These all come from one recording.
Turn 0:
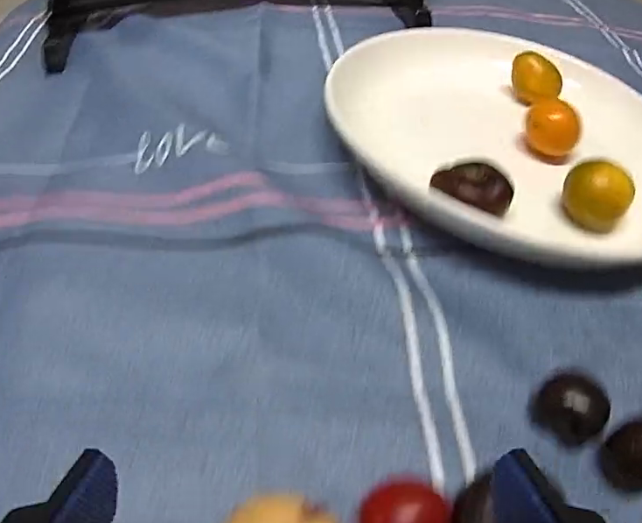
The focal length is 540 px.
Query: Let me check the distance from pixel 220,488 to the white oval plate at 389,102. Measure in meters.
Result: roughly 0.267 metres
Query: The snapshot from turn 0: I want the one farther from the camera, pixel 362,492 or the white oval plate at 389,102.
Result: the white oval plate at 389,102
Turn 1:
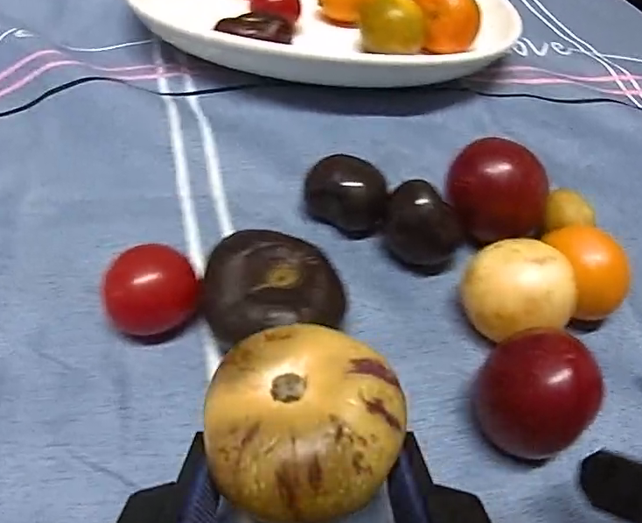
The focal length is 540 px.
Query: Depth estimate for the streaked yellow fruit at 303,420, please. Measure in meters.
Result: roughly 0.098 metres
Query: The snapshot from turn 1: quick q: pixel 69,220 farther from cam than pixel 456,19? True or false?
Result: false
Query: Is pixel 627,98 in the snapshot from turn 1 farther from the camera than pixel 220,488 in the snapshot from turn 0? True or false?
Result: true
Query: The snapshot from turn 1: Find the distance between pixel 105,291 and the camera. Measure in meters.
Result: roughly 0.155 metres
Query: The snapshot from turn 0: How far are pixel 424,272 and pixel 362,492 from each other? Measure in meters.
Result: roughly 0.112 metres
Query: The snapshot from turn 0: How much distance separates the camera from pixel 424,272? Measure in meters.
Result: roughly 0.254 metres
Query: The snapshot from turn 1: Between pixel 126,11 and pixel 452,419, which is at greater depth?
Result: pixel 126,11
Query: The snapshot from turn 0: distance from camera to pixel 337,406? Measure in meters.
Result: roughly 0.204 metres
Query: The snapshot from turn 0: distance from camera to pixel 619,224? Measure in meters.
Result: roughly 0.280 metres
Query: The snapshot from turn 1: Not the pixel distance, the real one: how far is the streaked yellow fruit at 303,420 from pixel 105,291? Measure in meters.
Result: roughly 0.087 metres
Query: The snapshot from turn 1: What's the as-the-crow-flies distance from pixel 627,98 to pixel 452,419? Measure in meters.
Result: roughly 0.292 metres
